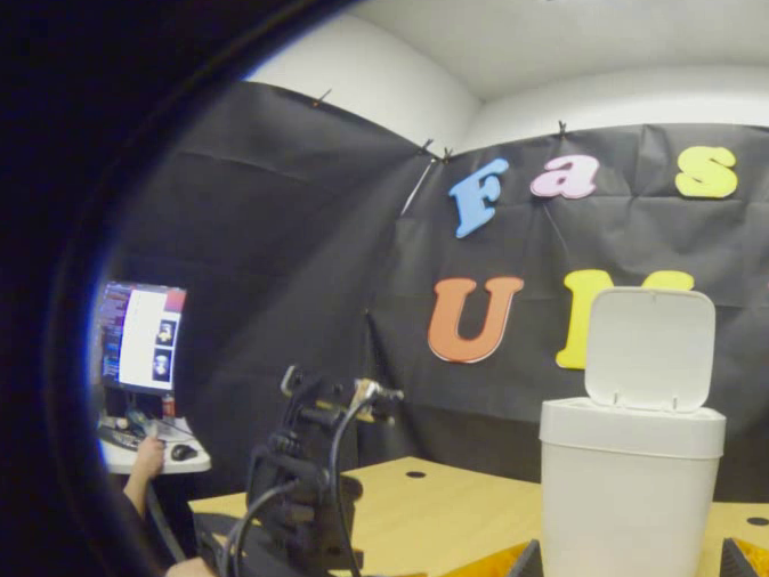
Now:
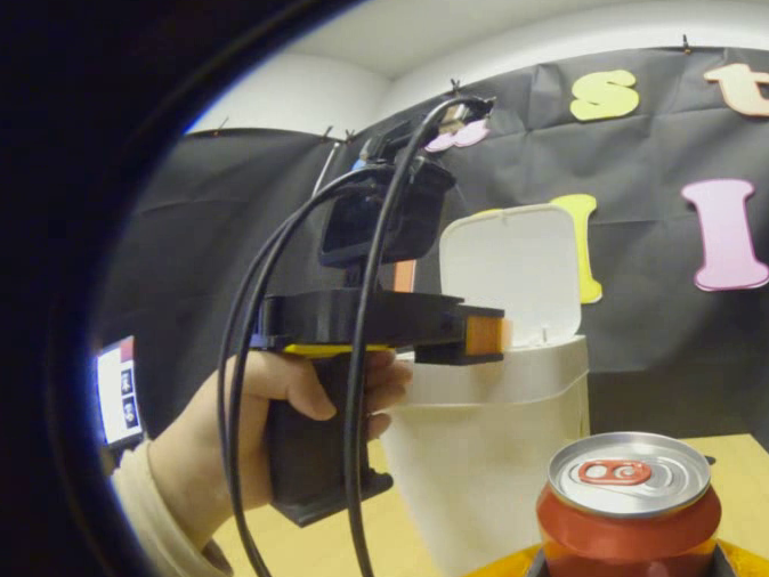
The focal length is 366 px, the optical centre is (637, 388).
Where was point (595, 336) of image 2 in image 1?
hidden
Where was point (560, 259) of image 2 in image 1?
[697, 342]
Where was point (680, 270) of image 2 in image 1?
[761, 357]
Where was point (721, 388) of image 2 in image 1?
out of view
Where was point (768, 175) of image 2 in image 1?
out of view
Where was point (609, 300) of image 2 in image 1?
hidden
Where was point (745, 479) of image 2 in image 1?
out of view
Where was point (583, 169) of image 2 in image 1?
[683, 246]
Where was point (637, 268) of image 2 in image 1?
[724, 350]
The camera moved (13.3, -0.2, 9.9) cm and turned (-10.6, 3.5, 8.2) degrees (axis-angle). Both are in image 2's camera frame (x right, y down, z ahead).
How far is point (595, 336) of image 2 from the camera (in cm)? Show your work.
In image 1: hidden, so can't triangulate
Depth ≈ 80.5 cm
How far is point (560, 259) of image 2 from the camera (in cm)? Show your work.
In image 1: (697, 342)
Lens distortion: too large to triangulate
Depth ≈ 41.6 cm
